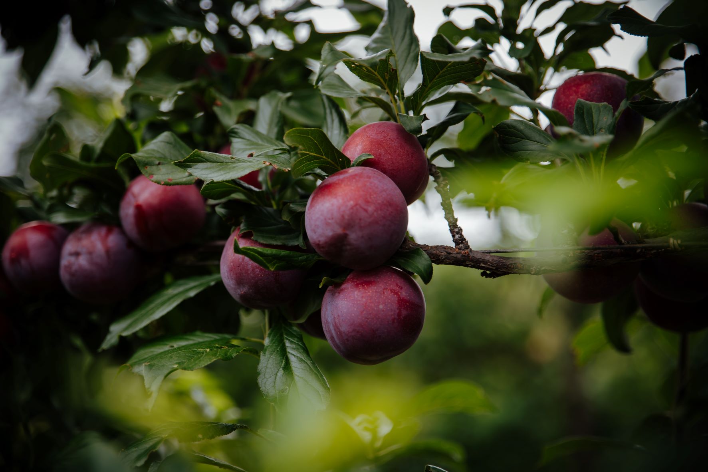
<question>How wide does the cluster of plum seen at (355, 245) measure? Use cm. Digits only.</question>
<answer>11.1</answer>
